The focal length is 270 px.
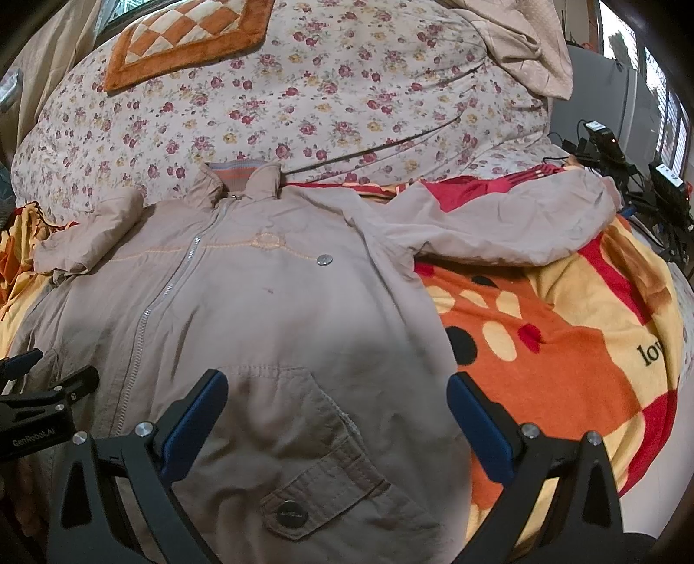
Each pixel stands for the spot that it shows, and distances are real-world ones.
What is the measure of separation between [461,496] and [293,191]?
0.39 m

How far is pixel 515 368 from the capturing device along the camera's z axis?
163 millimetres

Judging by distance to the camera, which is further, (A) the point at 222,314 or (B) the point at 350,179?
(B) the point at 350,179

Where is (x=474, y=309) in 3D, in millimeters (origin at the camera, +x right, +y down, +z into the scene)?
(111, 11, 193)

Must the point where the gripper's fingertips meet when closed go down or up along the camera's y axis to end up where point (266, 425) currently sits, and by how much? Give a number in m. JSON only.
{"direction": "down", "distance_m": 0.034}

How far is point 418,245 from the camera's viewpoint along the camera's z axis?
20.0 centimetres

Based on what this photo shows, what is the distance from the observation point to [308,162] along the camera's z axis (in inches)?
16.16

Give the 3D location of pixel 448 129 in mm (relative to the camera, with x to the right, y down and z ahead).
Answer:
(221, -326, 410)

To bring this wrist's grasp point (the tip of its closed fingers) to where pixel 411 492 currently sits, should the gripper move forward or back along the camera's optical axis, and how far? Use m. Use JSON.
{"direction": "back", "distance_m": 0.026}

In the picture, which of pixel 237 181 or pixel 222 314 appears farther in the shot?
pixel 237 181

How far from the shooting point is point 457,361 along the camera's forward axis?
0.17 meters

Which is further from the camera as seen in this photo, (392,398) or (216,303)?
(216,303)

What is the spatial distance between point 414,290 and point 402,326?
3.3cm

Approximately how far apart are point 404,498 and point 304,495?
5.0 centimetres

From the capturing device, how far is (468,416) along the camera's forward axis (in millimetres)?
85

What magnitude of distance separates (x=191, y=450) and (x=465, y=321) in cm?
19.6

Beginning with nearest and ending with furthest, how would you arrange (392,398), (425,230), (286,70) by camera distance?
(392,398)
(425,230)
(286,70)

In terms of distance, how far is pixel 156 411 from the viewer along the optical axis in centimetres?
12.2

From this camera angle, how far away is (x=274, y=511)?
9.8 cm

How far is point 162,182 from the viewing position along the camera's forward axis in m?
0.39

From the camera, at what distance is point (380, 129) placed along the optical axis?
1.340 ft

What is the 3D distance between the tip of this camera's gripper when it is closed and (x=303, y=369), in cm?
3.1

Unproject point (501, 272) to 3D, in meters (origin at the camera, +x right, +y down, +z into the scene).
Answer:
(0.186, -0.027, 0.255)

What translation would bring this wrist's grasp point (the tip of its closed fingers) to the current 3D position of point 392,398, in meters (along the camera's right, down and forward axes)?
(0.031, 0.022, 0.011)

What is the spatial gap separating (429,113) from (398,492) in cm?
56.8

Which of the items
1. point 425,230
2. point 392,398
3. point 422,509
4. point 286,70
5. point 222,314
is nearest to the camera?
point 422,509

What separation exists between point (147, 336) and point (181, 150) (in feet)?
1.29
